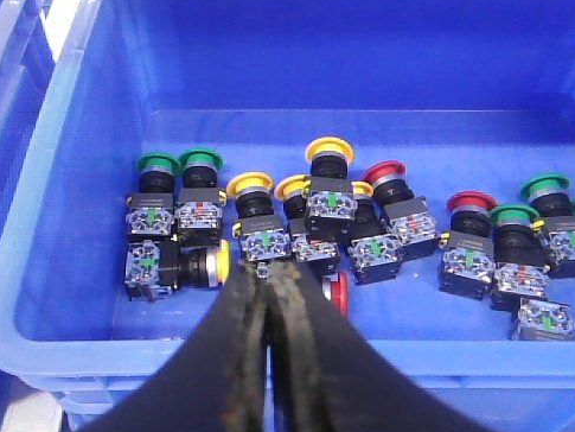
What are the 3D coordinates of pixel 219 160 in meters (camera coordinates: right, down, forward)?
(-0.057, -0.046, 0.483)

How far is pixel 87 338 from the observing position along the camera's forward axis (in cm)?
36.1

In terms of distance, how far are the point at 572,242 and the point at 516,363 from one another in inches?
8.85

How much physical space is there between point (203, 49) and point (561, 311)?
339 mm

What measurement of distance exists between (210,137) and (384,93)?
0.167m

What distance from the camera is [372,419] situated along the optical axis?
65 mm

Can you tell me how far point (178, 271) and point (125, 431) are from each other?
0.363m

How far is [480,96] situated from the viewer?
0.546 metres

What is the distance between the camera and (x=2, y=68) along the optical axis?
355 mm

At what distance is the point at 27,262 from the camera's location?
0.895ft

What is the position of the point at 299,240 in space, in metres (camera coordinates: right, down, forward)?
(0.009, 0.018, 0.439)

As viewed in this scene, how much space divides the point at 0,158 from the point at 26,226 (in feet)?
0.295

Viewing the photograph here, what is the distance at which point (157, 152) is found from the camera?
0.468 metres

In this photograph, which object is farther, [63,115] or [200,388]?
[63,115]

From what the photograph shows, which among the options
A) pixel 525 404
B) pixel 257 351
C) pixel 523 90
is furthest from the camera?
pixel 523 90

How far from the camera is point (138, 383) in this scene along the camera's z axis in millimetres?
281

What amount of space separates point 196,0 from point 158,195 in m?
0.157

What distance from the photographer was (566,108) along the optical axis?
55.0cm

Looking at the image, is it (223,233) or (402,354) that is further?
(223,233)

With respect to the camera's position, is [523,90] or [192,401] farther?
[523,90]

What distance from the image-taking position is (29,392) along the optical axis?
0.380 meters

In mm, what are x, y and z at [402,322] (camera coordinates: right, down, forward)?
(83, 76, 434)

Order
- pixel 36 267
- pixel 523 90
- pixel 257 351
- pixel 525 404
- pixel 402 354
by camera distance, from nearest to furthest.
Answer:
pixel 257 351 < pixel 402 354 < pixel 36 267 < pixel 525 404 < pixel 523 90
